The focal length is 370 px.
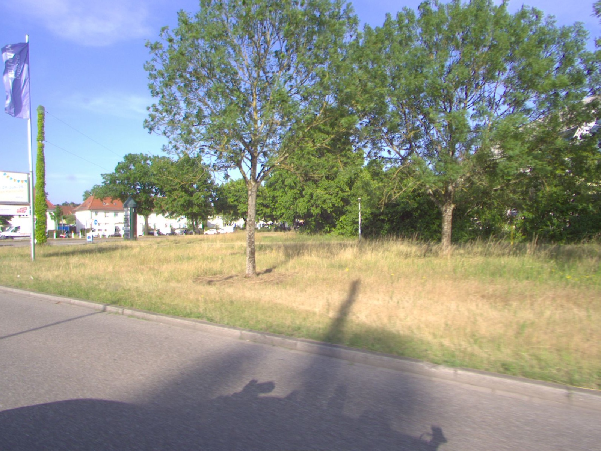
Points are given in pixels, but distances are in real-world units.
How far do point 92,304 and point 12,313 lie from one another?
1341mm

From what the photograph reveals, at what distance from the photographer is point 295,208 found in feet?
118

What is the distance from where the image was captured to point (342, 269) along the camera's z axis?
1315 cm

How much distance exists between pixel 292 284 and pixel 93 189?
64.3 metres

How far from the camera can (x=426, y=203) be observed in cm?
2765

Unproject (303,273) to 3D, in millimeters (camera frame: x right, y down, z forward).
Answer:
(111, 1621, 12952)

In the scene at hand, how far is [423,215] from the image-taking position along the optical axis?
92.5ft

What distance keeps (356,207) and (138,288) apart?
26.6 meters

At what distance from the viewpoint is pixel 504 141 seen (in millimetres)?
13180

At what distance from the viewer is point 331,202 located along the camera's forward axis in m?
32.9

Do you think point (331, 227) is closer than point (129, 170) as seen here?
Yes

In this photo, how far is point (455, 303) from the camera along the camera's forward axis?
7388 mm

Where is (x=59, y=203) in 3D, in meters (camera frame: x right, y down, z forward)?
(-50.12, -4.40, 76.56)

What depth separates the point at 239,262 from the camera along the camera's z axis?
16807mm

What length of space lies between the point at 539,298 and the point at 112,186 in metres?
61.3

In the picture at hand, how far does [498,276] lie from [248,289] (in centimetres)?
639

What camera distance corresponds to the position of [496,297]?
26.0ft

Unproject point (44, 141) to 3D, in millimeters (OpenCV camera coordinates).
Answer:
(-22572, -7079, 32535)

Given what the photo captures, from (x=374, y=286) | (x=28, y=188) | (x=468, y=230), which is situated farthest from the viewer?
(x=468, y=230)

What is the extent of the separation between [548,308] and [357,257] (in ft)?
30.1

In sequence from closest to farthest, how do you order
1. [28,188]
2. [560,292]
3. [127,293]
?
[560,292], [127,293], [28,188]

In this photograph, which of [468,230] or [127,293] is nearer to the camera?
[127,293]

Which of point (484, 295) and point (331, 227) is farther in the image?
point (331, 227)
